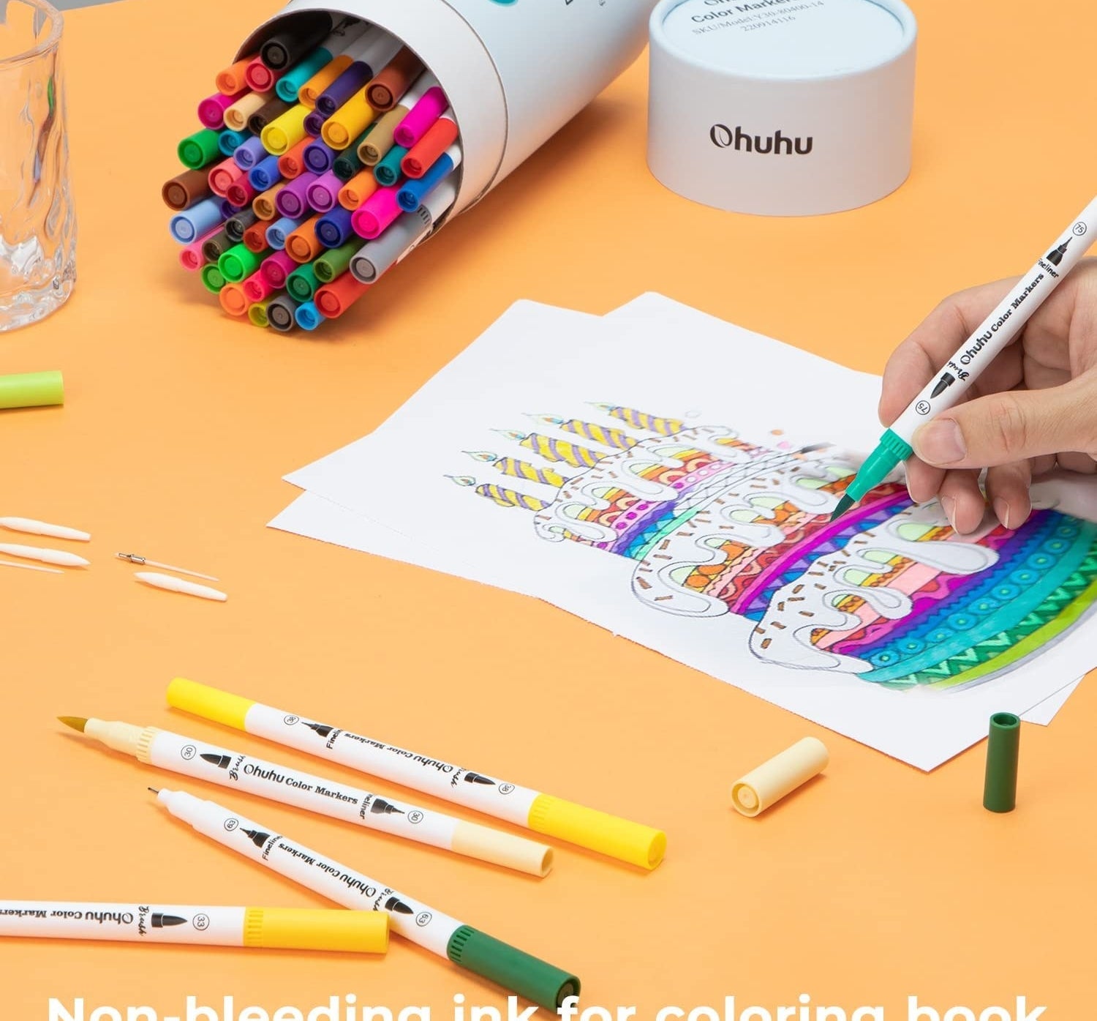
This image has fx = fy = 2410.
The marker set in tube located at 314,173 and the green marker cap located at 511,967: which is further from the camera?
The marker set in tube is the farther one.
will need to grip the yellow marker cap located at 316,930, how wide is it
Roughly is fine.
Approximately 1 centimeter.
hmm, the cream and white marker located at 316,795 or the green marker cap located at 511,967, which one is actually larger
Looks like the cream and white marker.
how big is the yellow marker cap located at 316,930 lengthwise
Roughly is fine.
That's around 4 centimeters.
